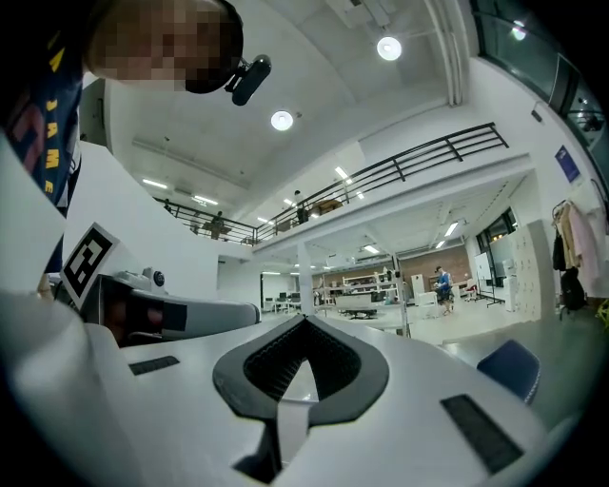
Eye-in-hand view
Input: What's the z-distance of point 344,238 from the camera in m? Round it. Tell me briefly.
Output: Around 4.3 m.
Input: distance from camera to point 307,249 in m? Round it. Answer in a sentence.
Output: The depth is 3.7 m.
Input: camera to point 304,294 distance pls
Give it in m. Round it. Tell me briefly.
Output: 3.3 m from the camera.
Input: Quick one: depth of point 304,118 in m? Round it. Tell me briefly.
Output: Maybe 3.5 m.
